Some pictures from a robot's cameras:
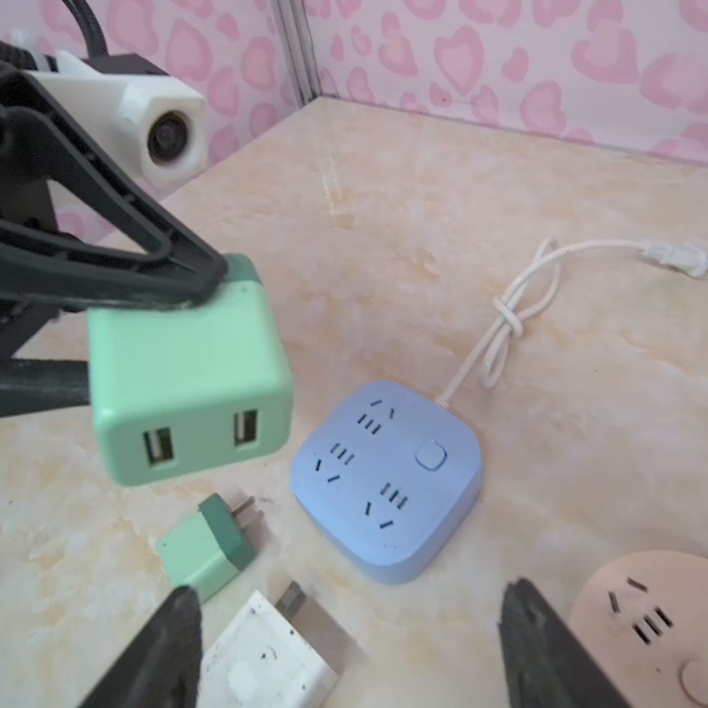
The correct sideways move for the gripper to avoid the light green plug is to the right.
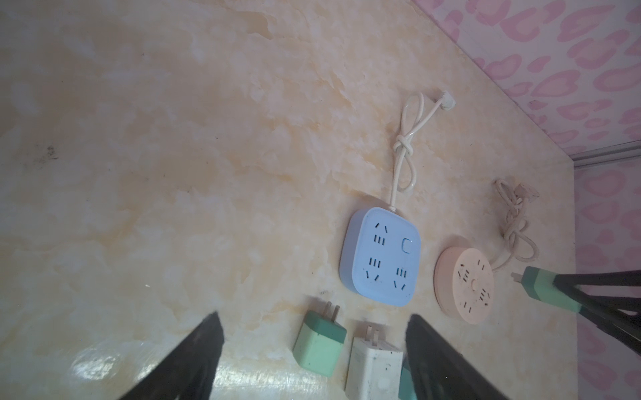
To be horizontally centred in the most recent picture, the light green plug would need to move left.
